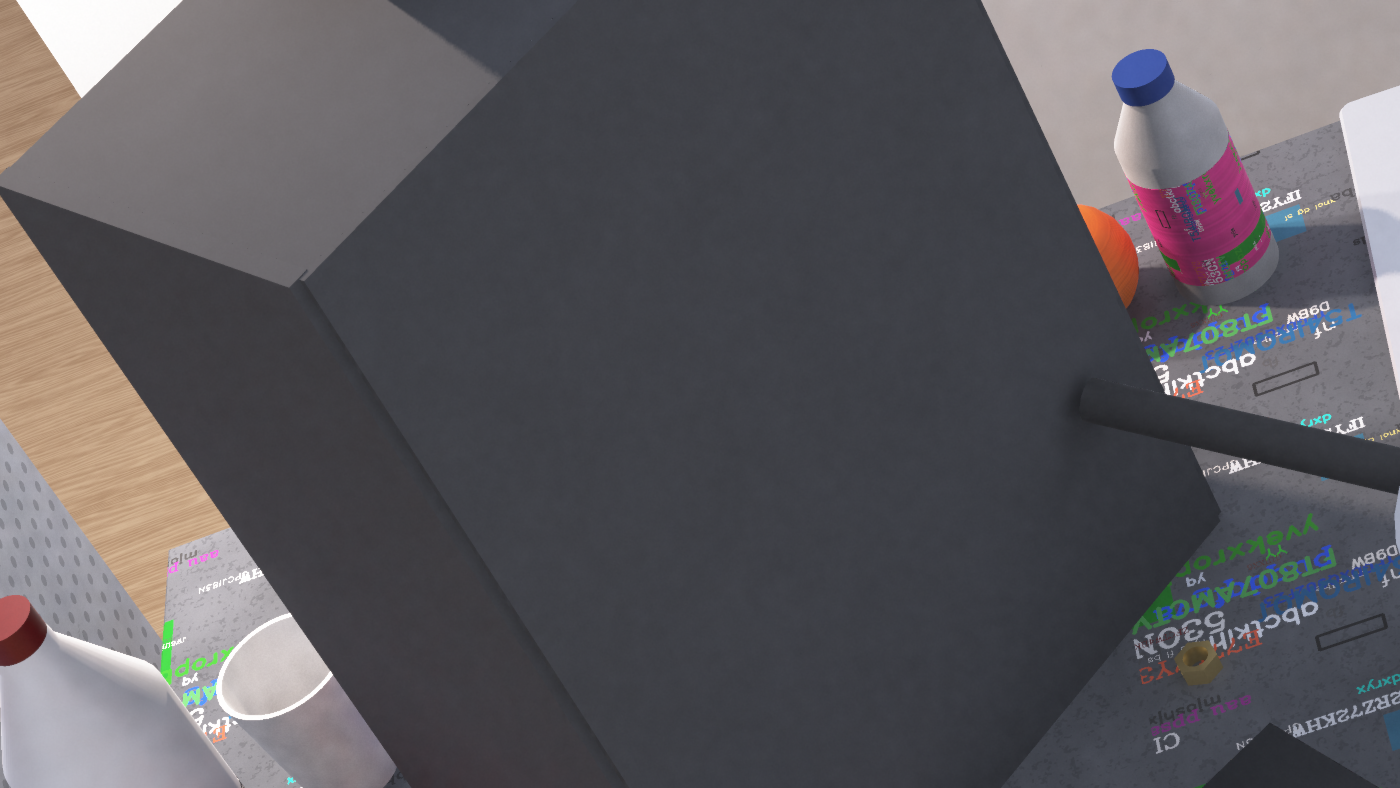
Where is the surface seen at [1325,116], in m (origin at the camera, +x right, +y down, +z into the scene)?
(0.404, -0.179, 2.606)

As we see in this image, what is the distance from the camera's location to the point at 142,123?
173.3 cm

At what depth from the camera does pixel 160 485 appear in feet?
11.836

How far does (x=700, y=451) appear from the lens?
69.81 inches

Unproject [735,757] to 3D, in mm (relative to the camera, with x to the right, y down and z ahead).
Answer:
(16, 165, 1835)

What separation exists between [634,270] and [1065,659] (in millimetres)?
380

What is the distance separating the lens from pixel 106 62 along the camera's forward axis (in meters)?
2.526

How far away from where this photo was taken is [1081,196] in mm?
2637

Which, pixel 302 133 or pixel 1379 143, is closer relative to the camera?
pixel 302 133

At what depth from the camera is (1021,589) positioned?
6.383 ft

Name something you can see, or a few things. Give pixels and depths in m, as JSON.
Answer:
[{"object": "bottle", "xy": [1190, 184], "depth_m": 2.102}]

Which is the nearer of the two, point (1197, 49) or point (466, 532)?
point (466, 532)

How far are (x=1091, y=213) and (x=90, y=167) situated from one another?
0.639 m

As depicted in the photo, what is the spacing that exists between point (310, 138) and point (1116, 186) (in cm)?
105.6

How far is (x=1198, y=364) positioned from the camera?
2.130 m

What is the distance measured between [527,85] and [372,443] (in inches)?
6.34

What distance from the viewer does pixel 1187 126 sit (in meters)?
2.091

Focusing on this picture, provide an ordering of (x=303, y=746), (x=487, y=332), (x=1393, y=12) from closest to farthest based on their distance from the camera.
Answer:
(x=487, y=332) → (x=303, y=746) → (x=1393, y=12)
